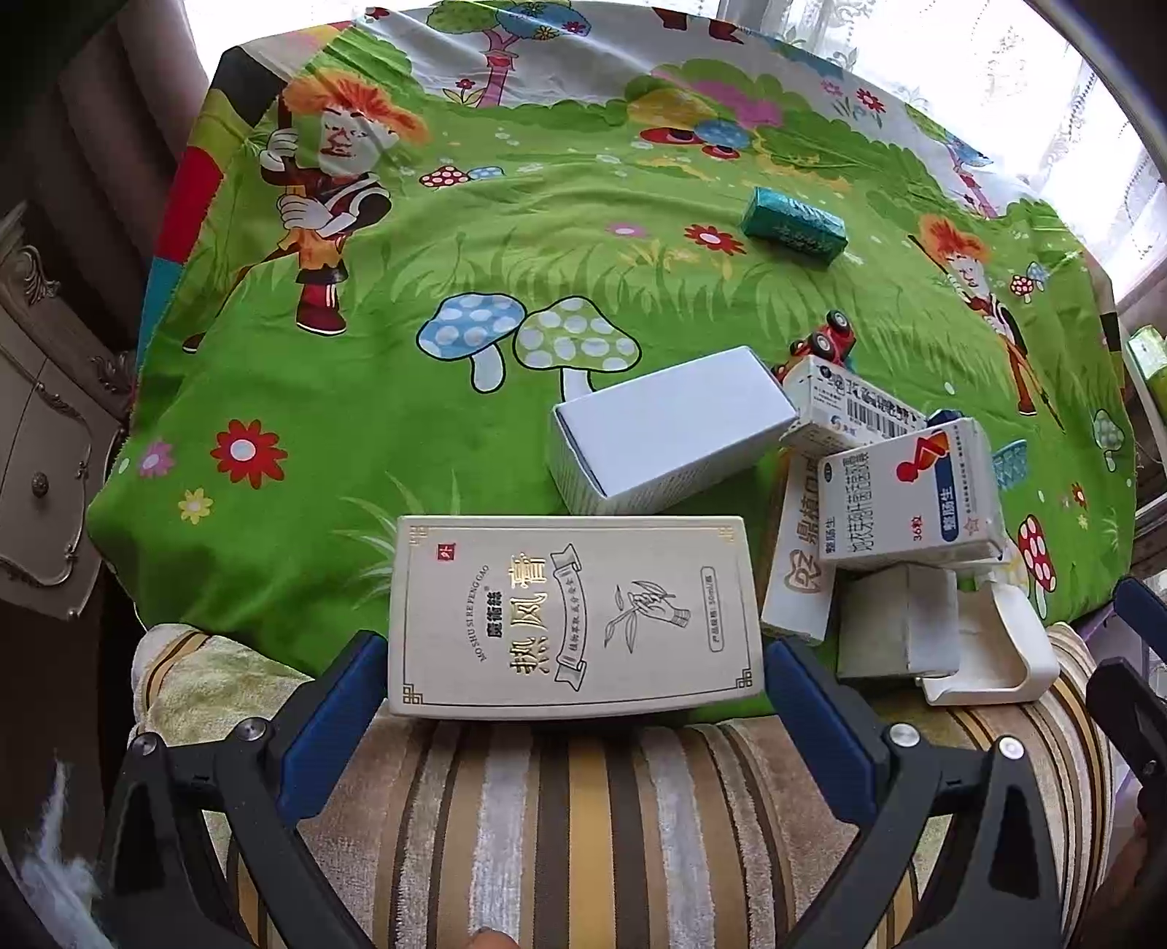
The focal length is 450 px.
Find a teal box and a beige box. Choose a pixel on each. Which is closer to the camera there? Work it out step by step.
Teal box: at (775, 215), depth ≈ 22.8 cm
Beige box: at (512, 617), depth ≈ 10.4 cm
Comparison: 10.4 < 22.8
Answer: beige box
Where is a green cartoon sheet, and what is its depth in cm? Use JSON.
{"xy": [483, 212], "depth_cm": 24.0}
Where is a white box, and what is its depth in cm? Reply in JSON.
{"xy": [638, 446], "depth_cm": 13.7}
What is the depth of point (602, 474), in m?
0.133
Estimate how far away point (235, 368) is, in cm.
15.3
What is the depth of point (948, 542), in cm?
10.2
